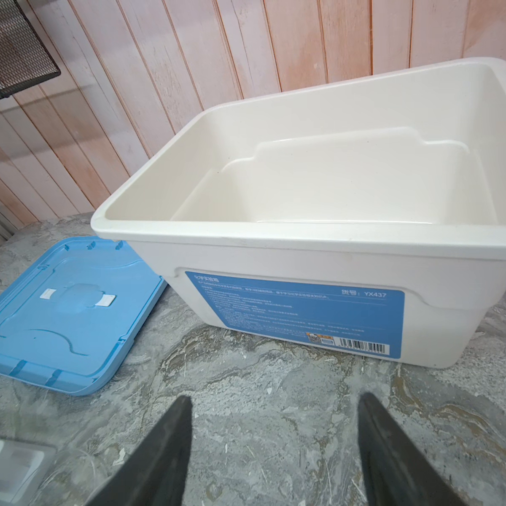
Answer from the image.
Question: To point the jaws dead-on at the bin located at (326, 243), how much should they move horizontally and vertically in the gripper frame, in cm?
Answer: 3.0 centimetres to the right; 2.1 centimetres up.

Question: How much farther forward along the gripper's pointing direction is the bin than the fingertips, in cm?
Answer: 7.6 centimetres.

